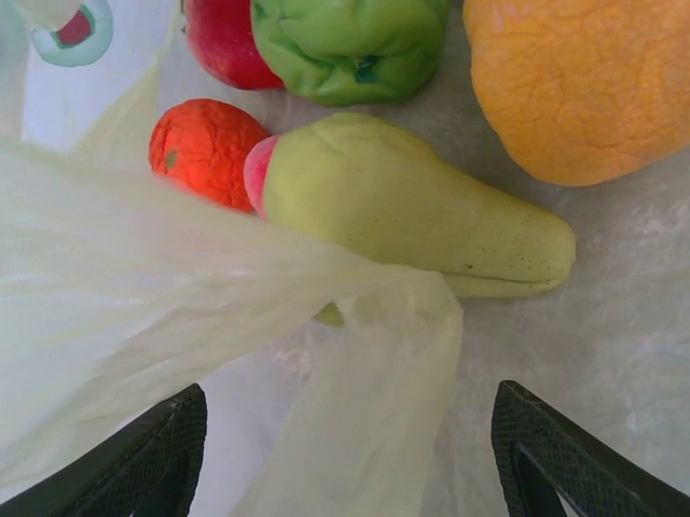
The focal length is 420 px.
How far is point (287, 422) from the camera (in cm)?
19.6
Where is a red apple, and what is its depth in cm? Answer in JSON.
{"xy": [221, 43], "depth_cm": 19.2}
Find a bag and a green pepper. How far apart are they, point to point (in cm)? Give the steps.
Bag: at (357, 432), depth ~ 16.9 cm
Green pepper: at (345, 42), depth ~ 13.2 cm
Difference in the image plane ~ 13.7 cm
Depth difference = 16.9 - 13.2 = 3.7 cm
Straight-line distance = sqrt(difference in the image plane**2 + depth difference**2) = sqrt(13.7**2 + 3.7**2) = 14.2 cm
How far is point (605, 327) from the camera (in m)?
0.118
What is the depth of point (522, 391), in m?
0.085
